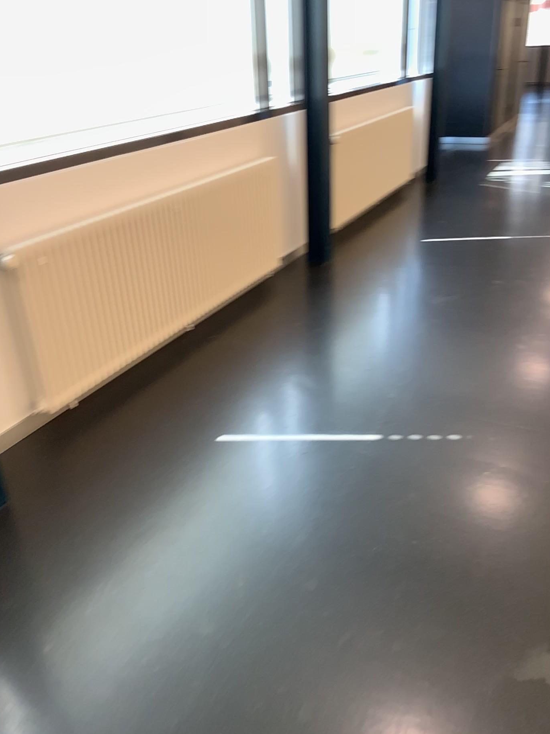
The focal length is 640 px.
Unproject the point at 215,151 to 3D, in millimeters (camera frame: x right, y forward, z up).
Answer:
(-362, 3895, 1317)

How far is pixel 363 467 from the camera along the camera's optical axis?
254 centimetres

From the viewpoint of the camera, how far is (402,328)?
3730 mm

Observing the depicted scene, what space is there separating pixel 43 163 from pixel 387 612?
2.27 meters

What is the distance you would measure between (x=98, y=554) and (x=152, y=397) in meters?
1.08

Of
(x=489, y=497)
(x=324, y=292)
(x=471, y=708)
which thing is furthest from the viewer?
(x=324, y=292)

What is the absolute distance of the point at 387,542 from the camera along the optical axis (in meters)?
2.16

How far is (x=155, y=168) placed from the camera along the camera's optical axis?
3402 mm

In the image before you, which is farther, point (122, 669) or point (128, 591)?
point (128, 591)

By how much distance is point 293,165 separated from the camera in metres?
4.64

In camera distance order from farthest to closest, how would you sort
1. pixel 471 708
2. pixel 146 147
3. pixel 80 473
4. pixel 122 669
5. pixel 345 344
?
pixel 345 344 > pixel 146 147 > pixel 80 473 > pixel 122 669 > pixel 471 708

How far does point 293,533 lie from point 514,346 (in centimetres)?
186

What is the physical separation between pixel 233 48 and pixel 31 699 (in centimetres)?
382

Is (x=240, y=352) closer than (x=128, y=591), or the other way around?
(x=128, y=591)

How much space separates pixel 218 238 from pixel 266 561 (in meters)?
2.29

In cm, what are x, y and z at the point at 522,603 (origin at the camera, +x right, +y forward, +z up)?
(73, 191, -70)

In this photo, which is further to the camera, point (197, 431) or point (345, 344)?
point (345, 344)

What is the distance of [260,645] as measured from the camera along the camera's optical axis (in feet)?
5.95

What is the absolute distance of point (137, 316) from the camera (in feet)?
10.8

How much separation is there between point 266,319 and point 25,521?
6.56 ft

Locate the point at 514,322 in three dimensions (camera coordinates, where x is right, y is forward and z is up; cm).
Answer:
(139, 374, 26)

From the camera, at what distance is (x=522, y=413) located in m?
2.86

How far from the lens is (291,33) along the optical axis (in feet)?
14.1
